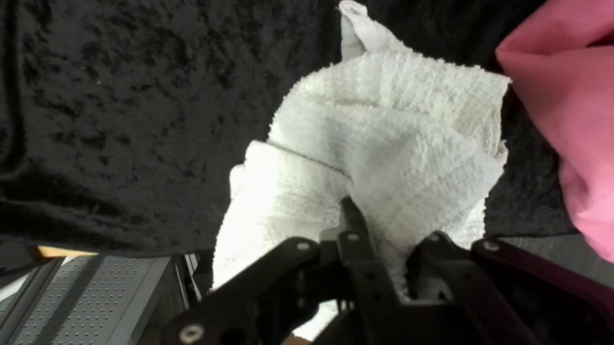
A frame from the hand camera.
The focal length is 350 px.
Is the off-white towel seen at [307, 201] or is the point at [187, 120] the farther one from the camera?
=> Farther: the point at [187, 120]
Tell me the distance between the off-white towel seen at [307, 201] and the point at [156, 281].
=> They're about 113.2 centimeters apart.
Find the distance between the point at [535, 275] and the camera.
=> 10.5 centimeters from the camera.
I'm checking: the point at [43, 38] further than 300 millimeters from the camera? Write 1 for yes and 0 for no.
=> 0
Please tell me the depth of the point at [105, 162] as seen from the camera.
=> Around 24.1 centimeters.
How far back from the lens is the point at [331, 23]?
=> 19.5 centimeters or so.
